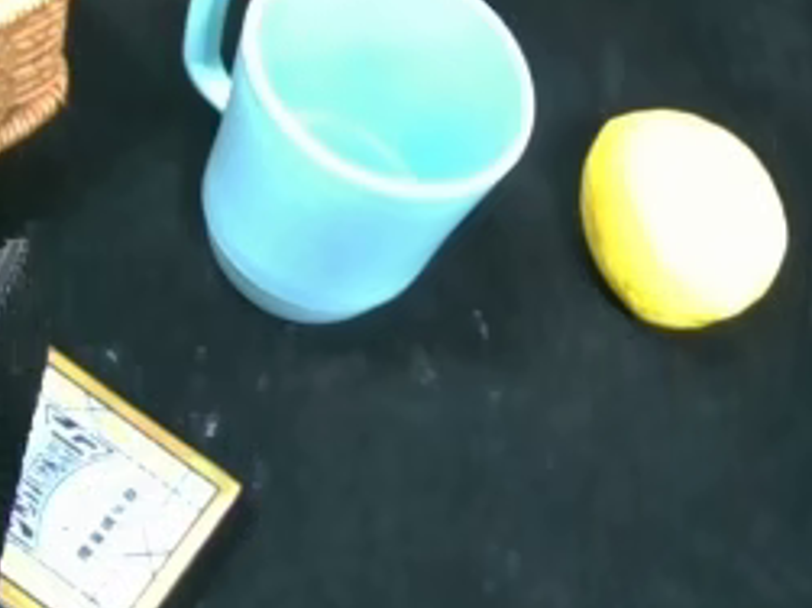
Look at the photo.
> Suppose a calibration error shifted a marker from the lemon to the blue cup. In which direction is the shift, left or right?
left
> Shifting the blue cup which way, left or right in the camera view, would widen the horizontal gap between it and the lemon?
left
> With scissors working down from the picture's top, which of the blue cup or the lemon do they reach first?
the blue cup
